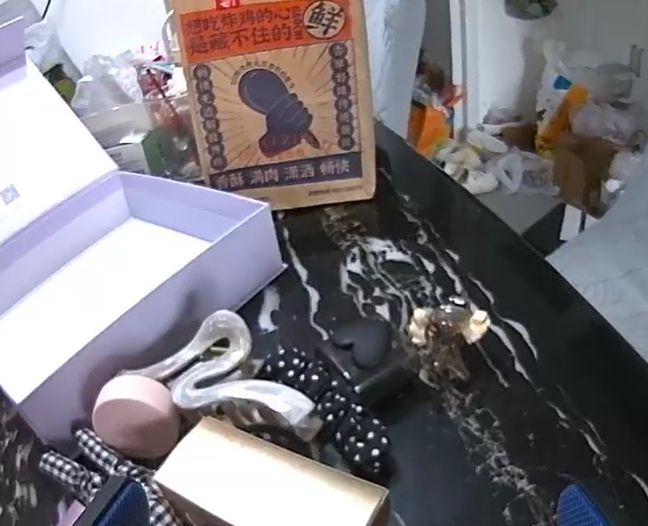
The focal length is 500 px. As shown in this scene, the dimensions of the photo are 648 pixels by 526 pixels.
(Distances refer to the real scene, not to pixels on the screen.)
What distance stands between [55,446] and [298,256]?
0.773 ft

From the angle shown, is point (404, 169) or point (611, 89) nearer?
point (404, 169)

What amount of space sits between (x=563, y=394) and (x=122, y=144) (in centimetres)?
49.5

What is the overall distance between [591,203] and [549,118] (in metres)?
0.490

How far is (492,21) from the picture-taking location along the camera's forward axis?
1861 mm

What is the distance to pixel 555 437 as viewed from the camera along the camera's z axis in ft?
0.765

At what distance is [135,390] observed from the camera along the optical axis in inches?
9.50

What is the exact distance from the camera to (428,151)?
205.5 centimetres

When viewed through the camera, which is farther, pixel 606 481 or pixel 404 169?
pixel 404 169

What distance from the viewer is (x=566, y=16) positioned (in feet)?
6.201

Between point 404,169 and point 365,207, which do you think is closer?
point 365,207

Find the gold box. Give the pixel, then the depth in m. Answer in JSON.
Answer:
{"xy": [276, 502], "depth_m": 0.189}

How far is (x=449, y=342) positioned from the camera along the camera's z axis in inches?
10.63

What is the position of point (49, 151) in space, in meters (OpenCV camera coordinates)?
(-0.284, -0.124, 0.453)

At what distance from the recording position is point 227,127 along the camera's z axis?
1.374ft

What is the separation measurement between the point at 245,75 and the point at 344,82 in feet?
0.272

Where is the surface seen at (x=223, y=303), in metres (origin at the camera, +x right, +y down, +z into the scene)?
(-0.071, 0.028, 0.345)

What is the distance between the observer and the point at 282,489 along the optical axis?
0.194 meters
